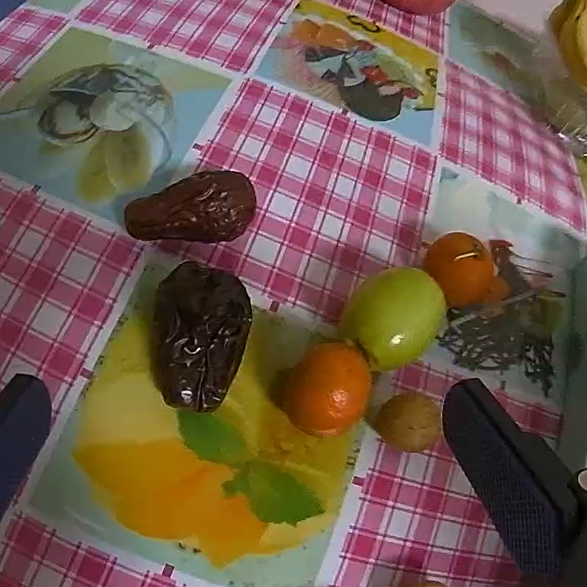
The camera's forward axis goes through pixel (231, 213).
1. In the camera's frame, with x right, y down, z forward, what is the (x, y, z) position of the tangerine in m?
(0.029, 0.052, 0.157)
2. How many m is the wrinkled dark date from the camera along each axis? The axes are x right, y down, z forward; give signed x, y, z.
(-0.014, 0.034, 0.163)
